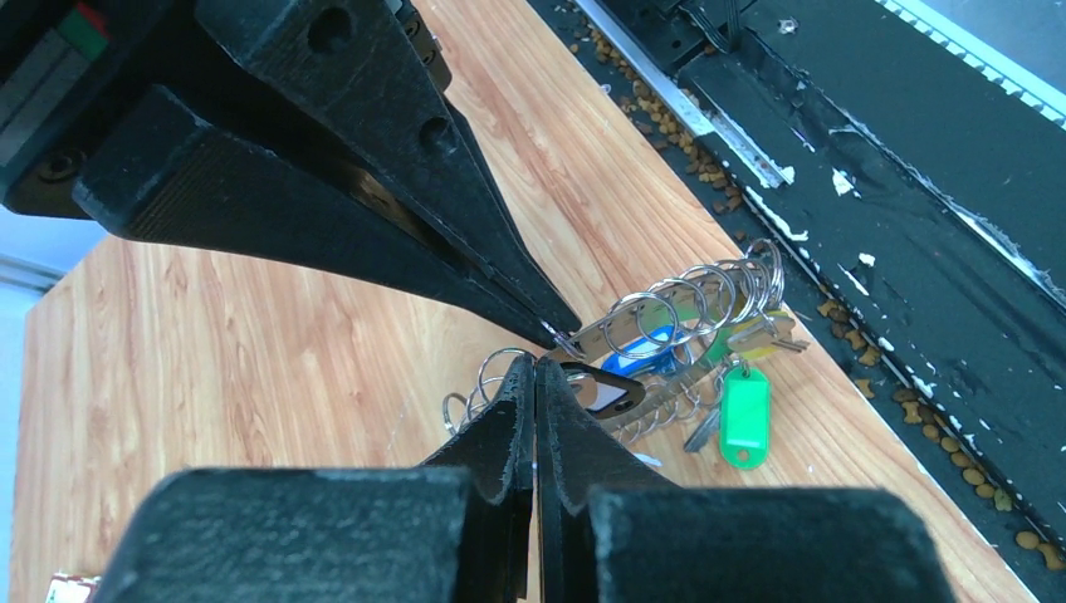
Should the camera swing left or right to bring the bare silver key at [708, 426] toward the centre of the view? Right.
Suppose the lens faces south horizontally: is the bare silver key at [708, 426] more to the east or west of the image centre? West.
